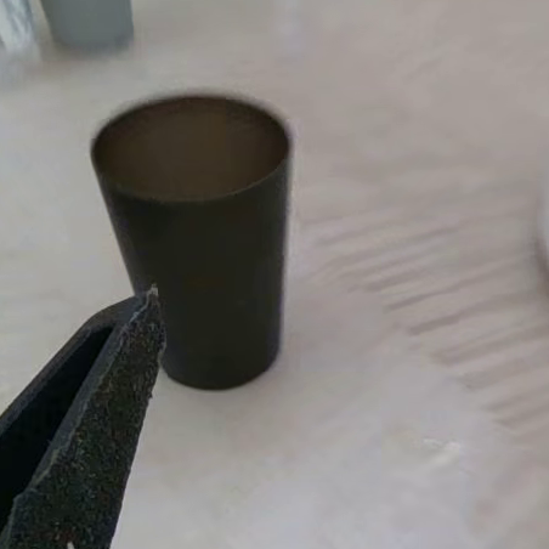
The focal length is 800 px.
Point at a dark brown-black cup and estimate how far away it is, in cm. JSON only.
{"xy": [196, 230], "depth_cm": 29.8}
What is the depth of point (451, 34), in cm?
65.8
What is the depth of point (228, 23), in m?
0.649
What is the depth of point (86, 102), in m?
0.548
